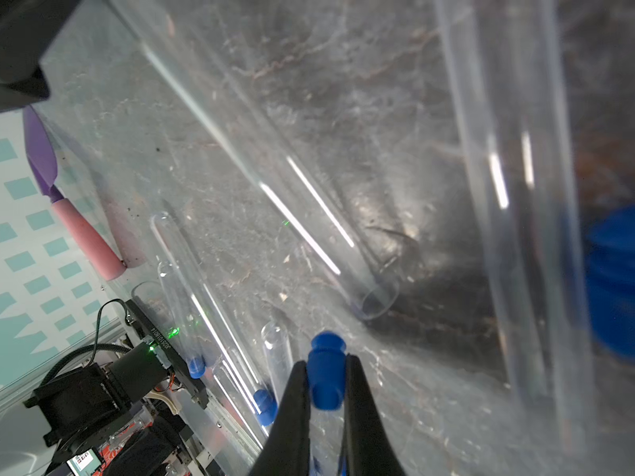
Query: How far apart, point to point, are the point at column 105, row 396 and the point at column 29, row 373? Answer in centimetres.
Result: 44.2 centimetres
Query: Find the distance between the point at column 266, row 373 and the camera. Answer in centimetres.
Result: 19.9 centimetres
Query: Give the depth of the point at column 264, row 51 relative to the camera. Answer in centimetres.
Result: 7.9 centimetres
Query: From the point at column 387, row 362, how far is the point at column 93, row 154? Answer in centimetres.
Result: 28.1 centimetres
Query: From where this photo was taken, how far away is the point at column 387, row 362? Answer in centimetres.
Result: 10.7 centimetres
